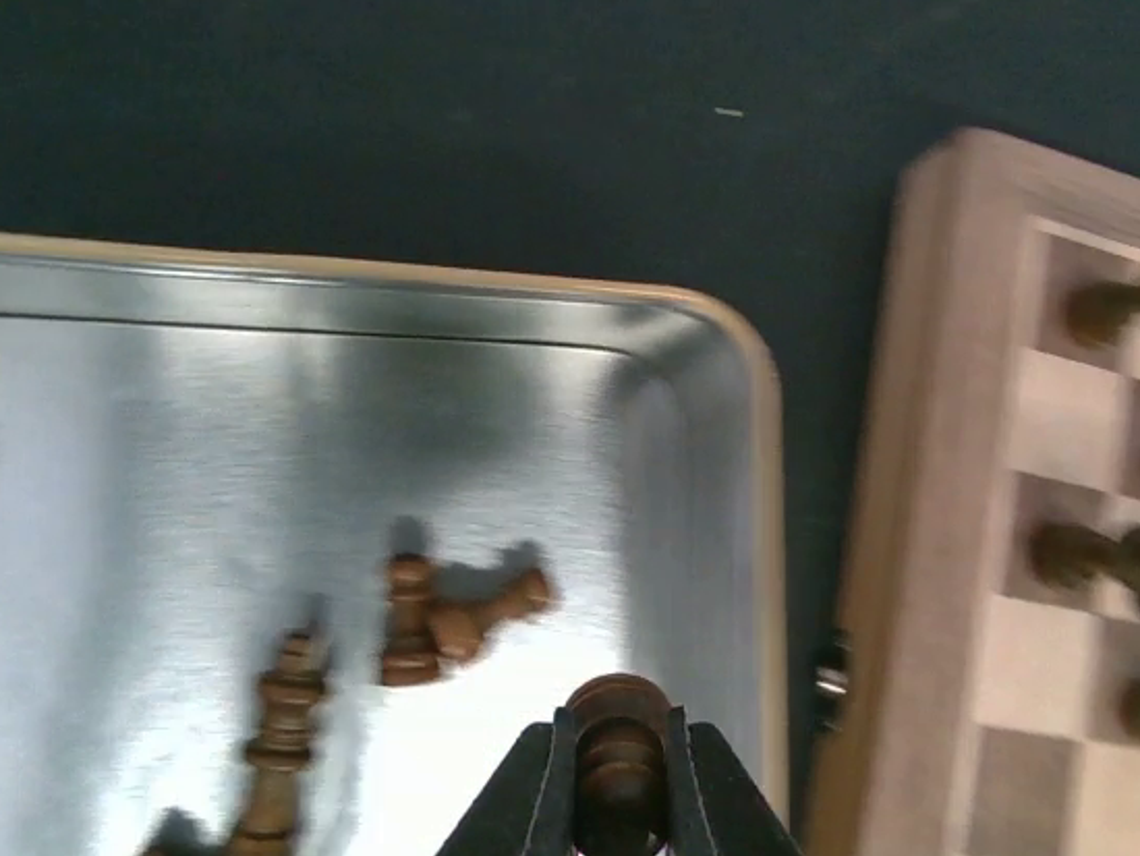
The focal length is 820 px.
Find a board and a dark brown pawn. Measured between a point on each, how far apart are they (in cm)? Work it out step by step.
Board: pixel (985, 788), depth ≈ 19.0 cm
Dark brown pawn: pixel (411, 664), depth ≈ 16.8 cm
Gap across the image ≈ 13.4 cm
Depth gap = 19.0 - 16.8 = 2.2 cm
Straight-line distance = √(gap across the image² + depth gap²) = √(13.4² + 2.2²) = 13.6 cm
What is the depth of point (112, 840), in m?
0.165
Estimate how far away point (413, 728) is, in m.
0.181
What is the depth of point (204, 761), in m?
0.170
